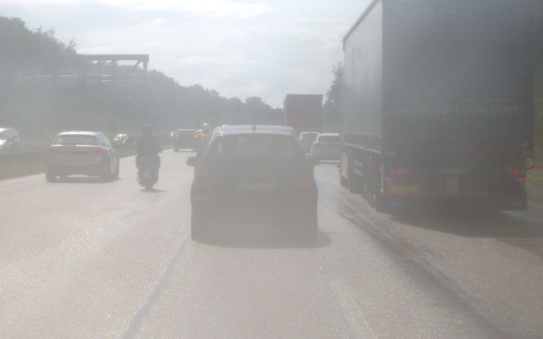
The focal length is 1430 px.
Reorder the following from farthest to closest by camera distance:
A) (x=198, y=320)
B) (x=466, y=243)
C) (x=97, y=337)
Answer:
(x=466, y=243) → (x=198, y=320) → (x=97, y=337)

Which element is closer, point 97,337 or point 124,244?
point 97,337

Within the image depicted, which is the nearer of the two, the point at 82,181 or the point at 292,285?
the point at 292,285

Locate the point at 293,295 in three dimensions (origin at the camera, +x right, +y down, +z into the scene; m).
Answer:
(0.21, 1.17, 13.36)

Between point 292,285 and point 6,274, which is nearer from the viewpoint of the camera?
point 292,285

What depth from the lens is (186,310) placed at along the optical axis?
12.1 meters

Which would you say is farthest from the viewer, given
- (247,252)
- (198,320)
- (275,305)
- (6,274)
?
(247,252)

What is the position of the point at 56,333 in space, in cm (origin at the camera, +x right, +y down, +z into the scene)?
(-160, 122, 1066)

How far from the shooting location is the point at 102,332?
1070cm

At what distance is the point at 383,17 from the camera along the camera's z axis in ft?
76.7

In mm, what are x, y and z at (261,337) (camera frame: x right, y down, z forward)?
(-76, 1241, 10589)

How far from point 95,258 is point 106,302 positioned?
4319mm

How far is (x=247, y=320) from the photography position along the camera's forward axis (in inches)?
459

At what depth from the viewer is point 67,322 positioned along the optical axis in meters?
11.2

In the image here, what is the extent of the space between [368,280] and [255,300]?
206cm

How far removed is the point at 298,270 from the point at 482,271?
2009 millimetres

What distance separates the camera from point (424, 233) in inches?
839

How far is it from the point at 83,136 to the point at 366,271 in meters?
26.2

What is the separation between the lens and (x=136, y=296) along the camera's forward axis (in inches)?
521

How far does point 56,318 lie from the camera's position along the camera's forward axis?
1152cm

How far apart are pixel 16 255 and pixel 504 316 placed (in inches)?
295

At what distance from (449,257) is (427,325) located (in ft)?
19.7

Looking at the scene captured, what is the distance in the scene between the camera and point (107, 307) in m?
12.4
